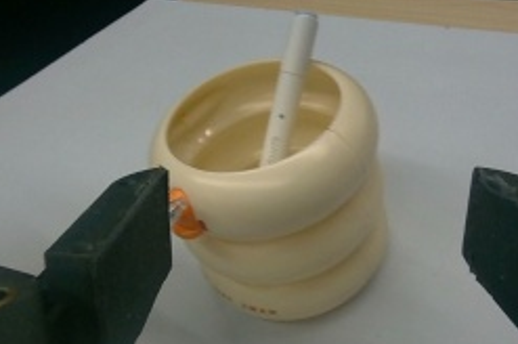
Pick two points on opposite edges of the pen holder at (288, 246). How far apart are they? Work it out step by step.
Physical size: about 12.3 cm
Edge pixels: (234, 68), (334, 305)
Apparent size = sqrt((334 - 234)^2 + (305 - 68)^2) = 257 px
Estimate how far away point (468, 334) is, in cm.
20.0
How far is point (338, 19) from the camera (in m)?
0.440
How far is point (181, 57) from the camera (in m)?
0.455
